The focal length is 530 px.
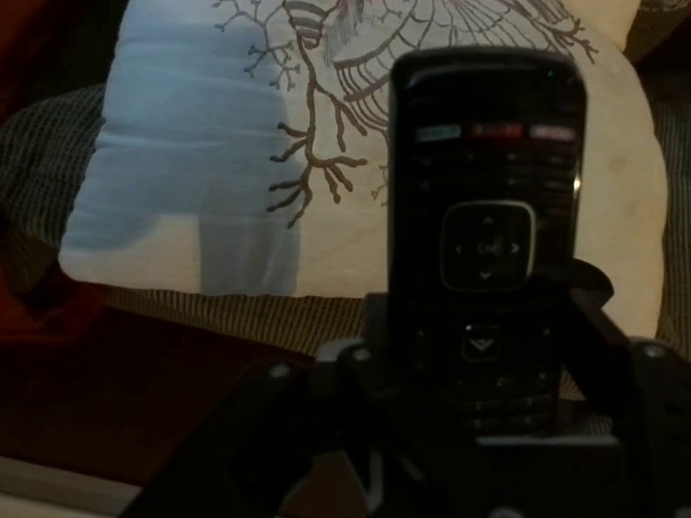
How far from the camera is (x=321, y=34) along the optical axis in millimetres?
324

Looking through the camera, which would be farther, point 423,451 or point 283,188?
point 283,188

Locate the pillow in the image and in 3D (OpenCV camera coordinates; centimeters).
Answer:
(342,209), at (-0.2, -3.0, 32.5)

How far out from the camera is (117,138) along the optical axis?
316mm

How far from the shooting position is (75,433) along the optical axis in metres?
0.604

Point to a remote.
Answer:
(489, 237)

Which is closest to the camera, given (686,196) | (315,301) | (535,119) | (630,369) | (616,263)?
(630,369)

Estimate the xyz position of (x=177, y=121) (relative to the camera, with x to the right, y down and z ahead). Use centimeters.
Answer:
(-9.6, -7.9, 31.2)

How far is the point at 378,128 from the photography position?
1.059 ft

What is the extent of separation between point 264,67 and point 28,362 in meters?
0.481

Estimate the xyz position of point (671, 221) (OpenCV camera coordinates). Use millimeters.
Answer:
(342, -39, 534)

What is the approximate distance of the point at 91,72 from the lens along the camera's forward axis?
45.1 centimetres

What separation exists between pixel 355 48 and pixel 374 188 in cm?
8.7

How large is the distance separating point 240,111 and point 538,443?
0.883ft

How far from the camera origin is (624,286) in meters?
0.356

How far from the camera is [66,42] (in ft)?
1.491

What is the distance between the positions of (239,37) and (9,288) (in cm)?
24.1

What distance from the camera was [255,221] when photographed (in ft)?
1.055

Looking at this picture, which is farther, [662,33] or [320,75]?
[662,33]
